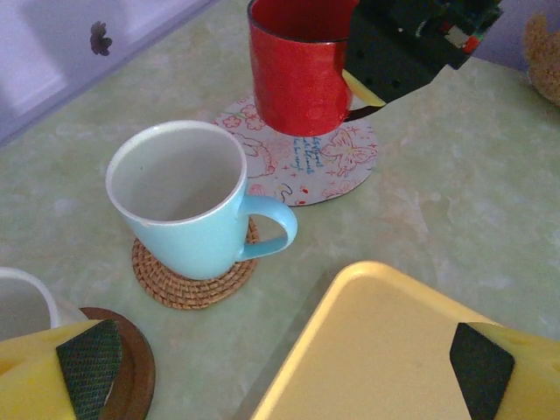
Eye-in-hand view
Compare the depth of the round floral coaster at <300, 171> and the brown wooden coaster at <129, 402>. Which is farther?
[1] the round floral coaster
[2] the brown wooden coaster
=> 1
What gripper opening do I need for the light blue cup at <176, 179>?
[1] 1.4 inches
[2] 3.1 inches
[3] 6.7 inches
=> 2
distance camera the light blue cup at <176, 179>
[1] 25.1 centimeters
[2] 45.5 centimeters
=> 1
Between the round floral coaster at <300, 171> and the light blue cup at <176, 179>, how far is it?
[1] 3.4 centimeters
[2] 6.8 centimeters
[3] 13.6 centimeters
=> 3
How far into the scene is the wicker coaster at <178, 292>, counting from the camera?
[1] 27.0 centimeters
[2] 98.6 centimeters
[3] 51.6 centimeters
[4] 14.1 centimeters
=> 1
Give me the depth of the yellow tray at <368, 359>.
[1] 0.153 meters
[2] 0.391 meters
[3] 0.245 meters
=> 3
